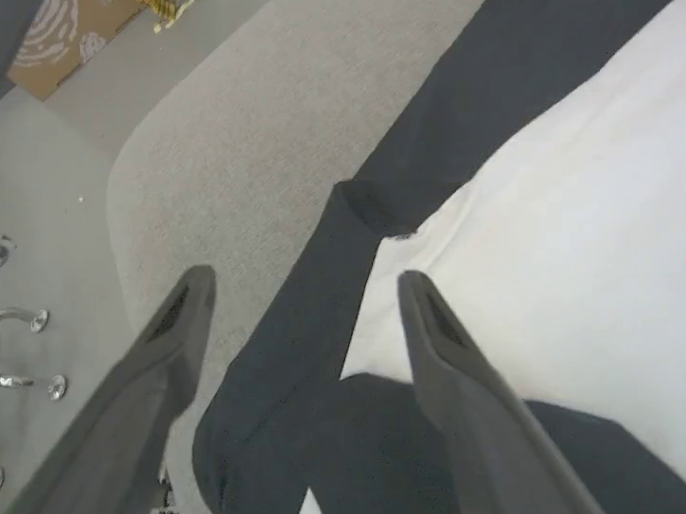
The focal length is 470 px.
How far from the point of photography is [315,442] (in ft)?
0.599

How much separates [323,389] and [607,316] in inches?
4.12

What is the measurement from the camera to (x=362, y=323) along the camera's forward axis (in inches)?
7.75

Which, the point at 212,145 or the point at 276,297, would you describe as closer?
the point at 276,297

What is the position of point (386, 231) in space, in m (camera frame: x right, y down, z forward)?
(0.020, -0.011, 0.217)

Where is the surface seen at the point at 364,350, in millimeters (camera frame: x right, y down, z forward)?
(8, 38, 191)

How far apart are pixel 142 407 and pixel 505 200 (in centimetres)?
16.5

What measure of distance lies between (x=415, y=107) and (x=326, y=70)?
3.21 inches

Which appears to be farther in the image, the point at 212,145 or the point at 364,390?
the point at 212,145

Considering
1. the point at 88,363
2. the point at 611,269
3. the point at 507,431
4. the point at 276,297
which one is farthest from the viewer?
the point at 88,363

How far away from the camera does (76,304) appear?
92.8 cm

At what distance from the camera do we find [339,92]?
280 mm

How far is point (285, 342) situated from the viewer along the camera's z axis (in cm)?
21.3

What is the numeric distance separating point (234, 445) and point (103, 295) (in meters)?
0.832

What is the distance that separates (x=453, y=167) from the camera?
0.216 metres

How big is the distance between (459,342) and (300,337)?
0.424 feet

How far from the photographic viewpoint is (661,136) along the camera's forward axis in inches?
7.18

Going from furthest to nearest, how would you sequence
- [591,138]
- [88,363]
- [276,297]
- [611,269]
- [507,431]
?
[88,363] > [276,297] > [591,138] > [611,269] > [507,431]

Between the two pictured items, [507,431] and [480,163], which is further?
[480,163]

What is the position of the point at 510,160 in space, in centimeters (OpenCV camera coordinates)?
(7.0, -4.1, 20.3)

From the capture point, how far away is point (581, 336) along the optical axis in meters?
0.162

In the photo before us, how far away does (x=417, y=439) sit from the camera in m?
0.162

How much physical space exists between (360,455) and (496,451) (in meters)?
0.111
